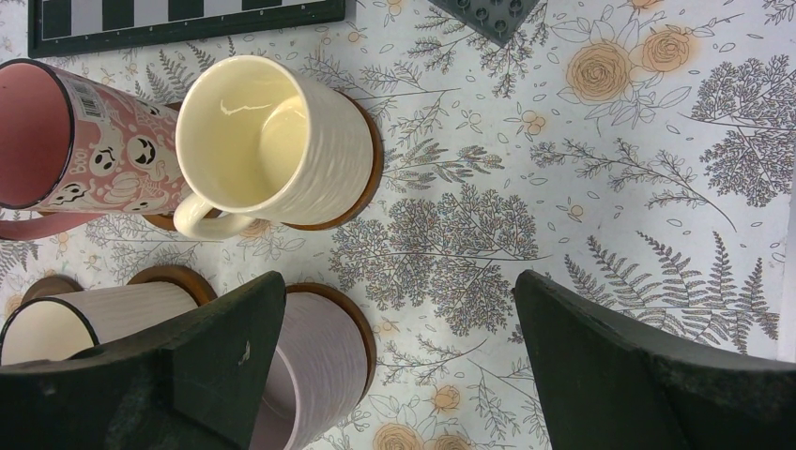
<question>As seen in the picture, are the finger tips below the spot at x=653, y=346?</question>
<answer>No.</answer>
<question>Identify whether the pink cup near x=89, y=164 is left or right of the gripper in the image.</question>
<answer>The answer is left.</answer>
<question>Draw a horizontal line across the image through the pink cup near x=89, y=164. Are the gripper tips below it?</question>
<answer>Yes.</answer>
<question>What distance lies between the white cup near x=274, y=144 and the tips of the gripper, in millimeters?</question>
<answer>196 millimeters away.</answer>
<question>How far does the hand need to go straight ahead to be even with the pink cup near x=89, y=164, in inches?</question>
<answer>3.7 inches more.</answer>
